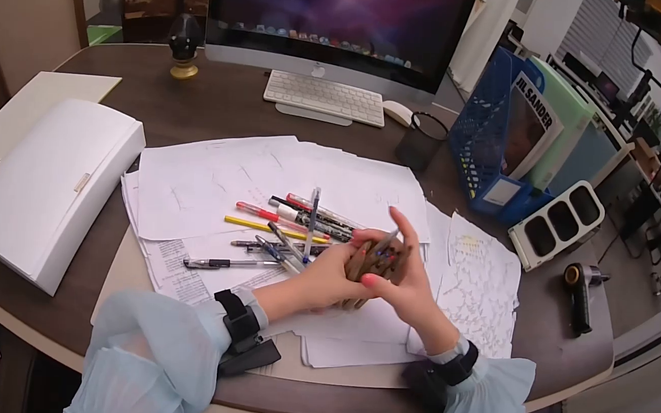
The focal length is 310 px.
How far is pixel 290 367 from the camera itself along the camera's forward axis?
1.148 ft

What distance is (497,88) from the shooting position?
573 millimetres

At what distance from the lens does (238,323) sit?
30.5 cm

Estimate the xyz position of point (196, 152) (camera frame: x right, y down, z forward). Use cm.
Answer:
(-23.3, -9.5, 50.5)

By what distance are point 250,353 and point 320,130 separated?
0.461 m

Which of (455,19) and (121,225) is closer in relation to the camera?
(121,225)

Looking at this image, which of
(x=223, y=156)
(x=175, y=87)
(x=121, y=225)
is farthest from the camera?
(x=175, y=87)

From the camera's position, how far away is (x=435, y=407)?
1.114 feet

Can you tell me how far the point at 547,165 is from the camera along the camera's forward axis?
1.713 feet

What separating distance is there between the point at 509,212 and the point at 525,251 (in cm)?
9.2

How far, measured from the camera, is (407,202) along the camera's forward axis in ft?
1.799

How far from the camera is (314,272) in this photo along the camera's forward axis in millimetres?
350

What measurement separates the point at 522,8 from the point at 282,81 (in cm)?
446.2

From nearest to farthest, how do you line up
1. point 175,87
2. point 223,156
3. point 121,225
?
1. point 121,225
2. point 223,156
3. point 175,87

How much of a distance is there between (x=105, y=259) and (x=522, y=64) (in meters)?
0.899

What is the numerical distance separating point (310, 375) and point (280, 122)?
0.477 meters

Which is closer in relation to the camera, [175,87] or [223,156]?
[223,156]

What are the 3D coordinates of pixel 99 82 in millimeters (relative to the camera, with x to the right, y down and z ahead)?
(-513, -287, 517)

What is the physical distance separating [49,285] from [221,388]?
10.61 inches

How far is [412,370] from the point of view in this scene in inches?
14.08

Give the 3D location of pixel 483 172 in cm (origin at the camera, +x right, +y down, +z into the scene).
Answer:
(32.9, -7.1, 60.7)

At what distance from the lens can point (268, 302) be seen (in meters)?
0.325

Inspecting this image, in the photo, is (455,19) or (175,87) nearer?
(455,19)
